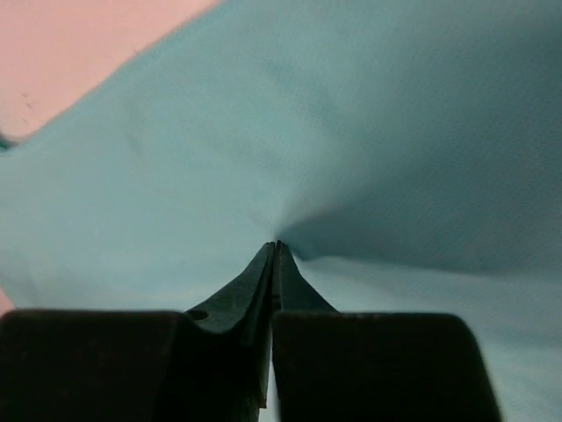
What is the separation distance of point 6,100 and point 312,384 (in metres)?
0.23

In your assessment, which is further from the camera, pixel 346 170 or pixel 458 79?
pixel 346 170

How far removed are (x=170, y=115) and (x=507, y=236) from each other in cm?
13.1

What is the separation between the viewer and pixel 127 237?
0.21 meters

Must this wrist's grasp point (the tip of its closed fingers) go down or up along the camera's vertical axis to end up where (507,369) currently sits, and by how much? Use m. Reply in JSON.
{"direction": "down", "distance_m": 0.047}

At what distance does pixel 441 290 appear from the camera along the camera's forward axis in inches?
5.17

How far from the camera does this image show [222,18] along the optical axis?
0.11 meters

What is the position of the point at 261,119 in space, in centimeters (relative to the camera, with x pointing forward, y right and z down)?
(12.4, -1.0, -3.2)

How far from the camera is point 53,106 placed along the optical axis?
17.1cm

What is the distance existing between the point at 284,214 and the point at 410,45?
0.08 meters

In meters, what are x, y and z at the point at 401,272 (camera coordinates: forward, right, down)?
(0.135, 0.044, 0.025)

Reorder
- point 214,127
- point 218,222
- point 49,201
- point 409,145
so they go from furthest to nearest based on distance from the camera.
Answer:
point 49,201 > point 218,222 > point 214,127 > point 409,145

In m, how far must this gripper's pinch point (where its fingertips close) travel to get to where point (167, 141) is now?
0.07

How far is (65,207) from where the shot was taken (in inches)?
8.89

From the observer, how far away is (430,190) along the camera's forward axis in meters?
0.11

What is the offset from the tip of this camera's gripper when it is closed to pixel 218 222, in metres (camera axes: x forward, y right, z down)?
(0.017, -0.028, -0.012)

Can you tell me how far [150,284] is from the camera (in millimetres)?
235

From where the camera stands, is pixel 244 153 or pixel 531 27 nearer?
pixel 531 27

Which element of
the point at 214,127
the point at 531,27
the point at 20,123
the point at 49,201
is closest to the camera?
the point at 531,27

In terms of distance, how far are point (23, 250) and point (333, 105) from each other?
32.5cm

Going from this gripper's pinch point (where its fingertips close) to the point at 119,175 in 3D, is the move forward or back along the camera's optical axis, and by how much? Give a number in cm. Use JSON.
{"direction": "forward", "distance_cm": 3.0}

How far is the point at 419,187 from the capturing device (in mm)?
112

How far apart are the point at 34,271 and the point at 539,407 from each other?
39.1 centimetres

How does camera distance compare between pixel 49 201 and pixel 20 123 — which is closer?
pixel 20 123

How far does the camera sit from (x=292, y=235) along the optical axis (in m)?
0.15

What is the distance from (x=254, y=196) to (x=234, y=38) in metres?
0.06

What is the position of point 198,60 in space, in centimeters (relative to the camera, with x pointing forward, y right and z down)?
(12.1, -3.2, -5.3)
